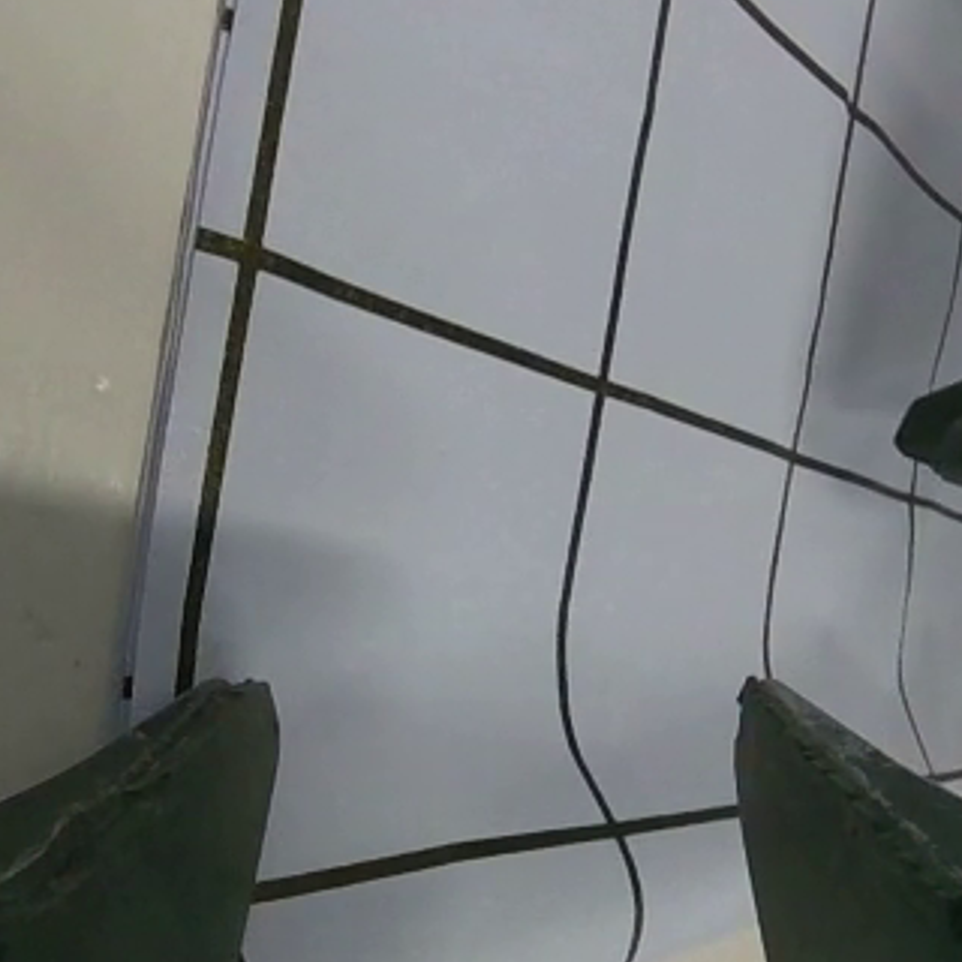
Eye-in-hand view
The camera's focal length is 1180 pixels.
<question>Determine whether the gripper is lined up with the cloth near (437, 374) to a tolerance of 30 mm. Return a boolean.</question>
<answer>True</answer>
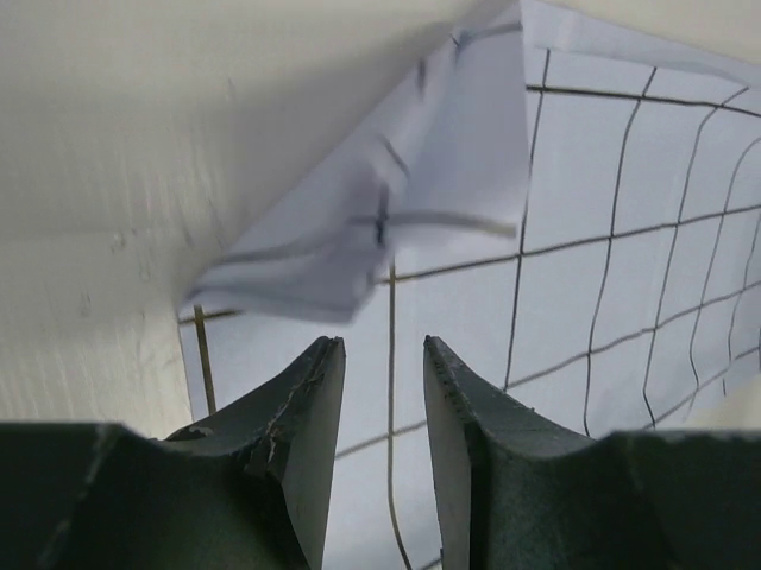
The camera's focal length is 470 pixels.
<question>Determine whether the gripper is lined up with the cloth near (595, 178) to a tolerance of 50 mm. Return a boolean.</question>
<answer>False</answer>
